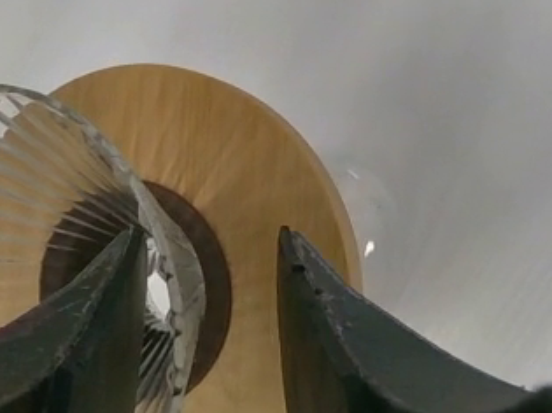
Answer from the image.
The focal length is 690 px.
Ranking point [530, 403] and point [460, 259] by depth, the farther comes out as point [460, 259].
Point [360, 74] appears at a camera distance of 299 millimeters.
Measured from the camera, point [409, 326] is 294 millimeters away.
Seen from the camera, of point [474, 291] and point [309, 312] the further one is point [474, 291].
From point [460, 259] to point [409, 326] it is 35 millimeters.
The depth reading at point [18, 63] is 369 millimeters.
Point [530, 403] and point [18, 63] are 374 millimeters apart.
